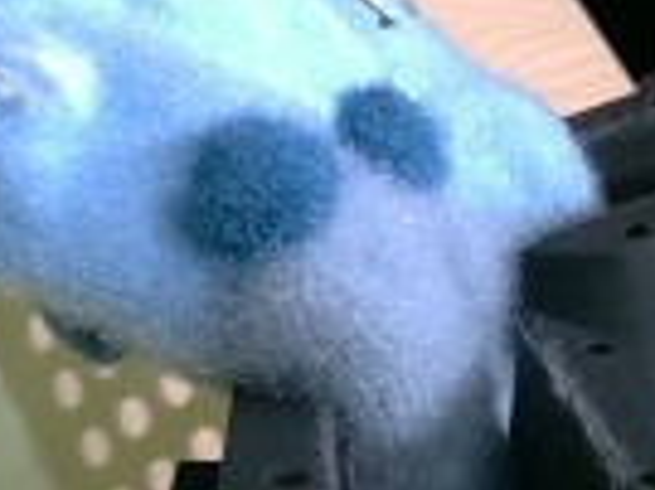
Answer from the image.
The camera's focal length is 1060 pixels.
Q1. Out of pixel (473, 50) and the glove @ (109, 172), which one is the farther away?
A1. pixel (473, 50)

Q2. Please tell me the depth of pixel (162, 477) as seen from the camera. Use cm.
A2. 22.2 cm

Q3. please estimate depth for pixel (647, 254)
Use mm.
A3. 113 mm

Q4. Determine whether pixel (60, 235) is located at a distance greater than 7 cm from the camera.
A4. yes

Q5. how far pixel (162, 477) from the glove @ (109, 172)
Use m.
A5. 0.140 m

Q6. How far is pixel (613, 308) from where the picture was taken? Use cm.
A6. 11.4 cm

